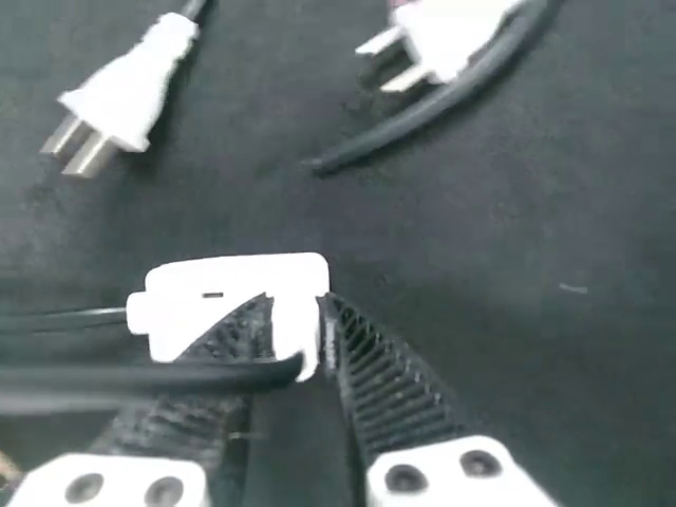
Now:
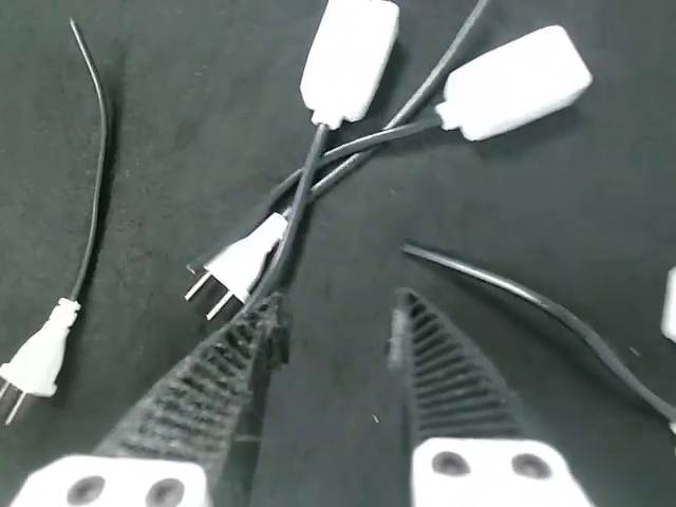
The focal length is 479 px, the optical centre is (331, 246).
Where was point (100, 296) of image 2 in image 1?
[222, 26]
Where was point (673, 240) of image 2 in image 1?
out of view
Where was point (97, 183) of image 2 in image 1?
out of view
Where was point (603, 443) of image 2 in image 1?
out of view
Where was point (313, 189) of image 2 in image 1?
out of view
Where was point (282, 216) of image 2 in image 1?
out of view
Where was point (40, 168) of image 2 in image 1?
out of view
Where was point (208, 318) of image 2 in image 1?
[377, 95]
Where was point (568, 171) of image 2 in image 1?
out of view
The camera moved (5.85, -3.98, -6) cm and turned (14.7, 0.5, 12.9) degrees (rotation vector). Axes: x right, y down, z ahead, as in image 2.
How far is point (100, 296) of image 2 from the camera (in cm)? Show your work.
Match in image 1: (222, 26)
Lens distortion: small
Corrected for the turn = (222, 26) rotated by (-14.7, -0.5, -12.9) degrees = (196, 188)
Disparity in y = 188 - 296 = -108 px
Pixels from centre = 188 - 246 = -58 px
Depth = (focal length * move down - pixels from centre * move ahead) / disparity = (479 * (-3.98) - (-58) * (-6)) / (-108) = (-1906.42 - 348) / (-108) = -2254.42 / (-108) = 20.9 cm
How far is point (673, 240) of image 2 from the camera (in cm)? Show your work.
Match in image 1: out of view, so can't triangulate
Depth: about 19.4 cm
